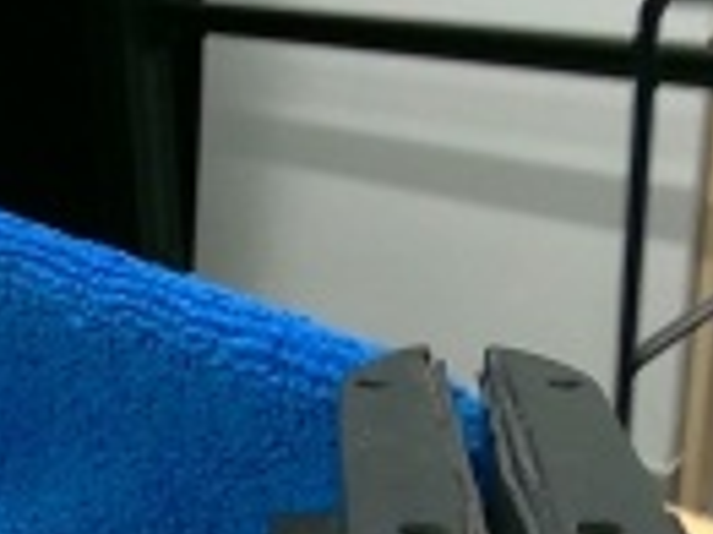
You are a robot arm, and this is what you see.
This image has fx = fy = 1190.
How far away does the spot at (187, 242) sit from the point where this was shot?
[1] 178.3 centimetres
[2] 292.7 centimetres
[1]

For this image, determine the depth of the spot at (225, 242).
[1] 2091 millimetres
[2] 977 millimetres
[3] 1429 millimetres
[1]

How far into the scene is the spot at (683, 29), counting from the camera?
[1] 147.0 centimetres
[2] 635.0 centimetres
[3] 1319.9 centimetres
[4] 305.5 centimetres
[1]

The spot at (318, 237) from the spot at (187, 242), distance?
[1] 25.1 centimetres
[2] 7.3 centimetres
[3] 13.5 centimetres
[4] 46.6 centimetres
[1]

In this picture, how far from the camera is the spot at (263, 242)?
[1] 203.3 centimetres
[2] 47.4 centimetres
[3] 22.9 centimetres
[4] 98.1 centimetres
[1]

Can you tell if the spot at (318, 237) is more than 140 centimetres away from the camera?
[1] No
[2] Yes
[2]

